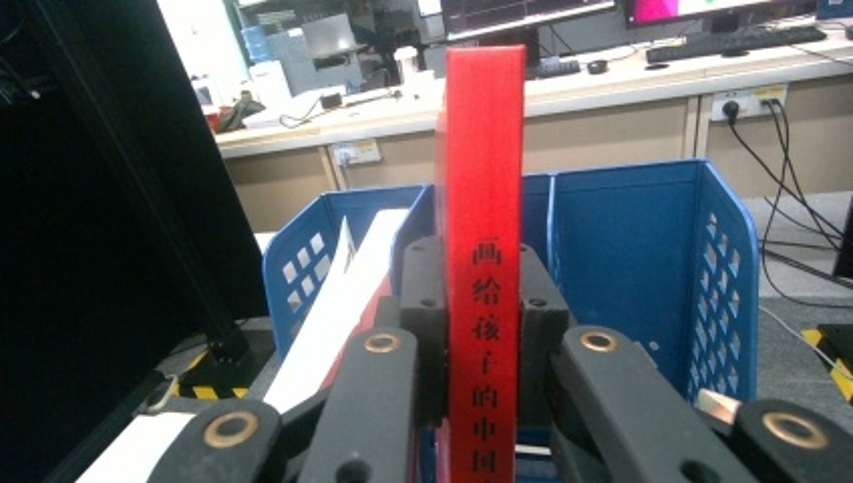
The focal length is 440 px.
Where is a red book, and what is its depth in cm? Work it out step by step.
Pixel: (481, 121)
Edges: (447, 263), (518, 265)
Size in the image = √((518 - 447)² + (265 - 263)²) = 71 px
Actual size ≈ 1.2 cm
Distance from the camera = focal length · actual size / size in the image = 440 · 1.2 / 71 = 7.4 cm
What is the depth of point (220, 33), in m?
4.20
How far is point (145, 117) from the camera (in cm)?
125.3
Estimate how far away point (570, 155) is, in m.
1.39
